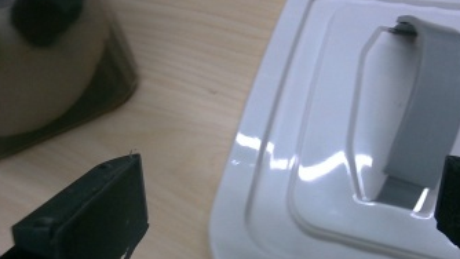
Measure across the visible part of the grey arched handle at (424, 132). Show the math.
Actual size ≈ 8.8 cm
Opposite edges: (419, 196), (433, 24)
Apparent size = √((433 - 419)² + (196 - 24)²) = 173 px
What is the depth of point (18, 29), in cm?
12.9
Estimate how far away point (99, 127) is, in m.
0.189
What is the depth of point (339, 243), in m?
0.146
